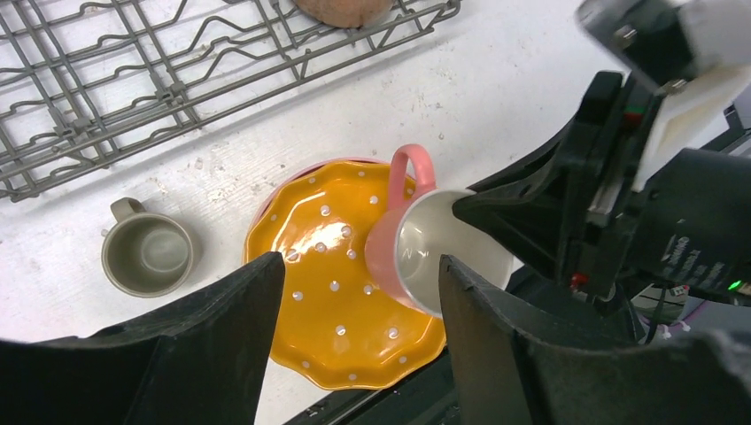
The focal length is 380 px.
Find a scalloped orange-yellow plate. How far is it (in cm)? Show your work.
Location: (352, 340)
Endpoints: (301, 177), (373, 388)
Apparent size = √((373 − 301)² + (388 − 177)²) = 223 px
True size ≈ 19.0 cm
Depth = focal length × true size / apparent size = 380 × 19.0 / 223 = 32.4 cm
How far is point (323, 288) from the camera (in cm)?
33.7
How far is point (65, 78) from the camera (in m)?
0.326
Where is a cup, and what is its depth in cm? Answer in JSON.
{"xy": [152, 247], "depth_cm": 33.9}
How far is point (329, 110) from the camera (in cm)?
38.9
